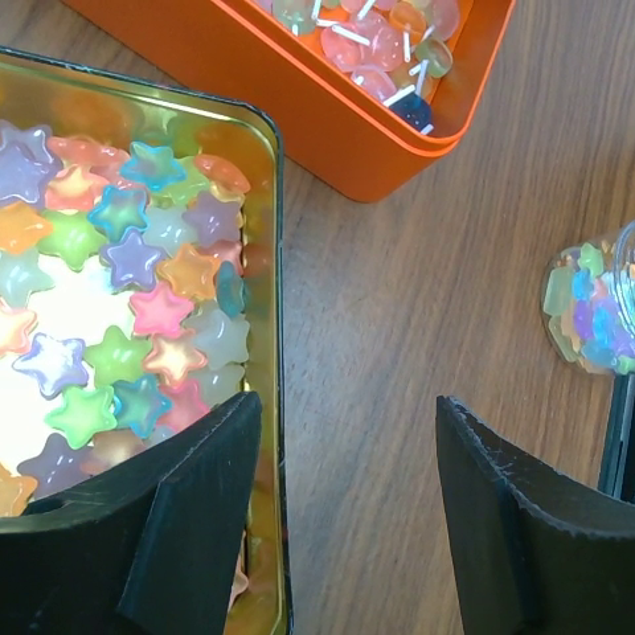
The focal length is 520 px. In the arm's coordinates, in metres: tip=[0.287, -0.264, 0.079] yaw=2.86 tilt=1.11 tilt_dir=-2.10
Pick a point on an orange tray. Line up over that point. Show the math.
Orange tray: pixel (222, 46)
Where the gripper would land: (276, 414)
Error right in the picture ≈ -0.038 m
Error up in the picture ≈ 0.125 m
Picture right, in the arm's axes = (cos(yaw), sin(yaw)) = (cos(2.86), sin(2.86)) = (-0.961, 0.278)
Picture up, in the arm's axes = (-sin(yaw), cos(yaw)) = (-0.278, -0.961)
Move = error right × picture right + error up × picture up = -0.038 × (-0.961, 0.278) + 0.125 × (-0.278, -0.961) = (0.002, -0.131) m
Goal = tip + move = (0.287, -0.264) + (0.002, -0.131) = (0.289, -0.395) m
Length of the move = √(0.002² + (-0.131)²) = 0.131 m
Lined up to begin with (within 0.02 m)? 0.131 ≥ 0.02, so no
